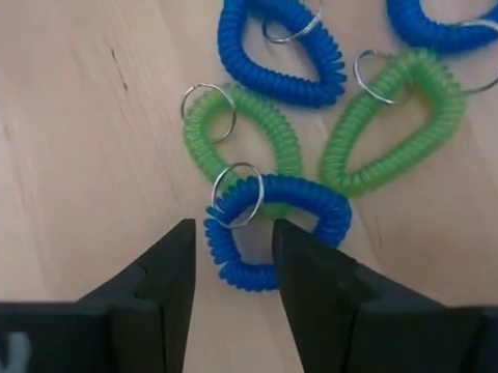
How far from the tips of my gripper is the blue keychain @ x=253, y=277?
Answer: 2.5 cm.
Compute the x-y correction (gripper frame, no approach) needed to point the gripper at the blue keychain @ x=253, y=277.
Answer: Right 0.9 cm, down 2.1 cm.
